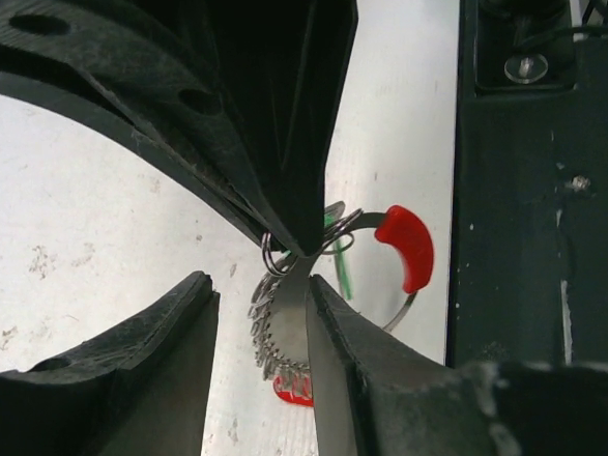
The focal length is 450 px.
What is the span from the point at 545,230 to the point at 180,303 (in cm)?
27.5

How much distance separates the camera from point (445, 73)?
0.39 meters

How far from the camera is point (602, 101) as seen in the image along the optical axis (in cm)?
34.1

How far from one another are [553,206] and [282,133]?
0.860ft

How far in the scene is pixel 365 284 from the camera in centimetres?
31.8

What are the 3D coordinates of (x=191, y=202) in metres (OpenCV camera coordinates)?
(-0.098, -0.022, 0.384)

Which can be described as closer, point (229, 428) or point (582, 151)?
point (229, 428)

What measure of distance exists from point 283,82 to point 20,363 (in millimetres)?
361

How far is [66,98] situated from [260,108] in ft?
0.14

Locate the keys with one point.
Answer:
(340, 261)

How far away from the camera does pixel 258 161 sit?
0.357 feet

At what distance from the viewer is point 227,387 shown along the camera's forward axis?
1.000 feet

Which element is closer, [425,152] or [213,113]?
[213,113]

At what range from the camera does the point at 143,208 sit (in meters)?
0.39

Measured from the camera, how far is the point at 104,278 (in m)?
0.37

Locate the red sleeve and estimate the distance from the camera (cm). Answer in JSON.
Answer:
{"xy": [406, 248], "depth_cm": 18.6}

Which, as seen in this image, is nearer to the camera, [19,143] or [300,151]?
[300,151]

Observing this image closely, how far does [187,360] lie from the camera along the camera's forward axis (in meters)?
0.10

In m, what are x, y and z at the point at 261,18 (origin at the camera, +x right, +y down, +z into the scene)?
(-0.010, -0.047, 0.101)
